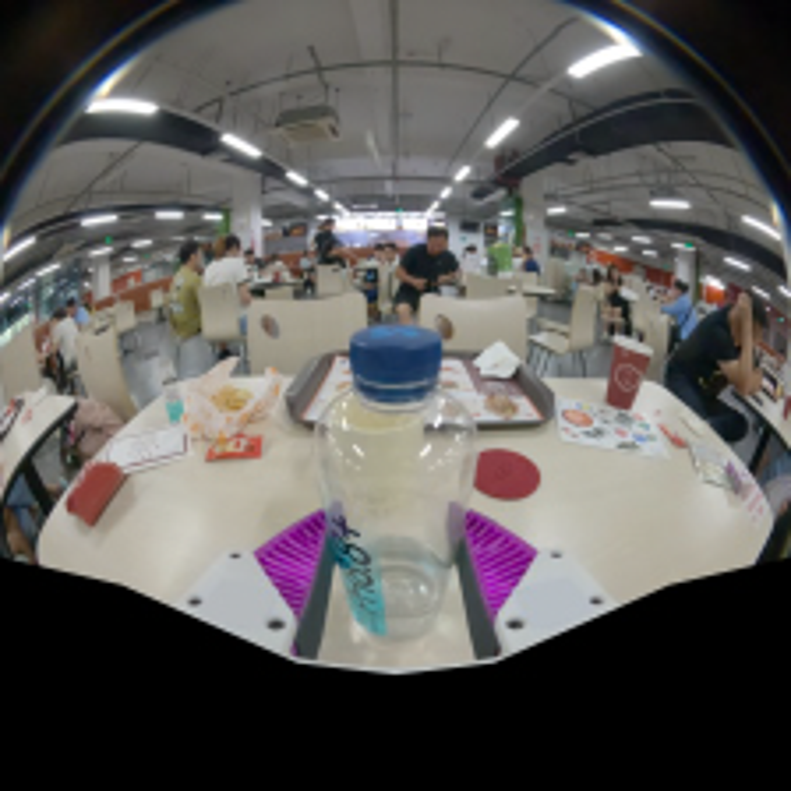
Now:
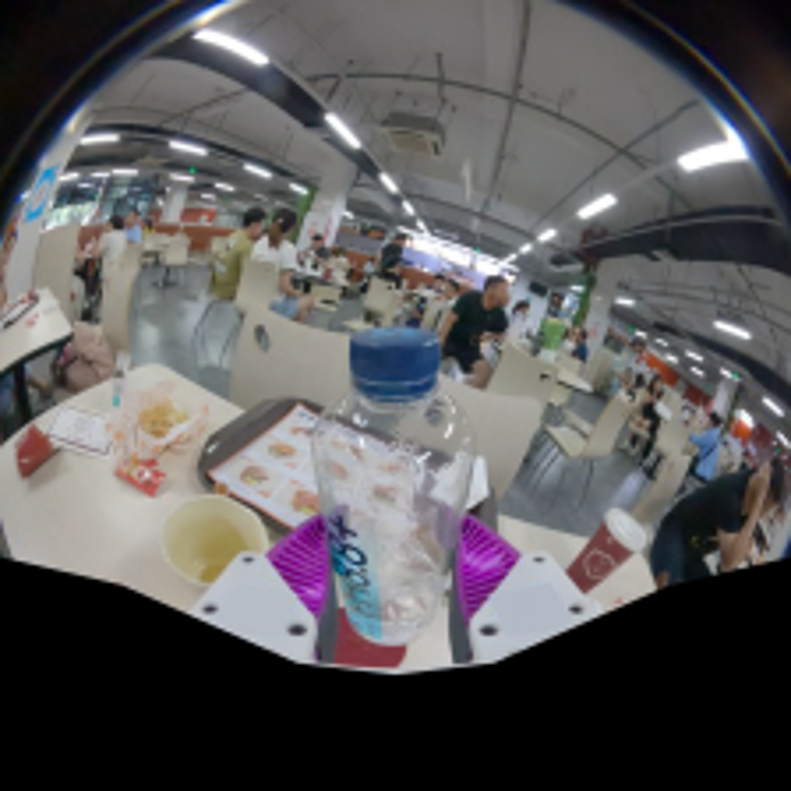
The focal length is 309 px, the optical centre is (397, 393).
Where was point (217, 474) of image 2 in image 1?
[309, 416]
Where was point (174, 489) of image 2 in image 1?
[277, 442]
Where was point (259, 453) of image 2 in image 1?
[332, 393]
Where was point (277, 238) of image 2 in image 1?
[223, 258]
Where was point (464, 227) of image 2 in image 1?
[380, 194]
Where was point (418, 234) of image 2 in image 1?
[338, 216]
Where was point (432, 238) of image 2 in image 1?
[353, 214]
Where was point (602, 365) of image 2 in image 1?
[556, 273]
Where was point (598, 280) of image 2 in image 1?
[525, 199]
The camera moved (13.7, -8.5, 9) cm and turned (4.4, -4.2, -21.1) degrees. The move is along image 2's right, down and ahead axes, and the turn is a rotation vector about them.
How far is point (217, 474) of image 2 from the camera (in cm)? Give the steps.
In image 1: (309, 416)
Lens distortion: too large to triangulate
Estimated depth ≈ 35.6 cm
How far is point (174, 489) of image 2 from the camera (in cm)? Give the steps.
In image 1: (277, 442)
Lens distortion: too large to triangulate
Estimated depth ≈ 30.4 cm
